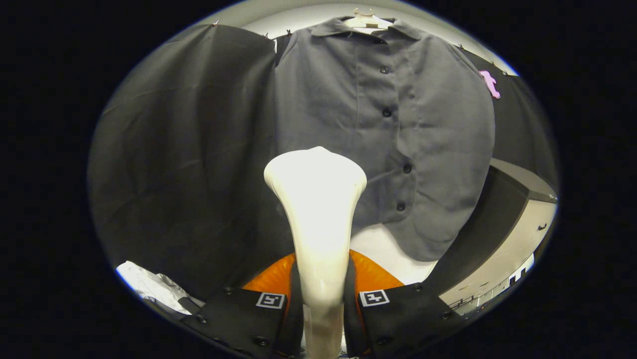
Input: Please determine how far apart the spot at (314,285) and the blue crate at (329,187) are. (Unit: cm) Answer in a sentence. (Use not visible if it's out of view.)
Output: not visible
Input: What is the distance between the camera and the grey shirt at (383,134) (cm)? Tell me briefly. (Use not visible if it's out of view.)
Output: Somewhere near 24.0 cm.
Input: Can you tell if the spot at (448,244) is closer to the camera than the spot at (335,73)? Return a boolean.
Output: false
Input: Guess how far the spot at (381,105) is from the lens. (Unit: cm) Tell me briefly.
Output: Close to 22.4 cm.
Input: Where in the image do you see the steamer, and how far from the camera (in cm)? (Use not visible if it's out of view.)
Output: (315,199), 12.6 cm
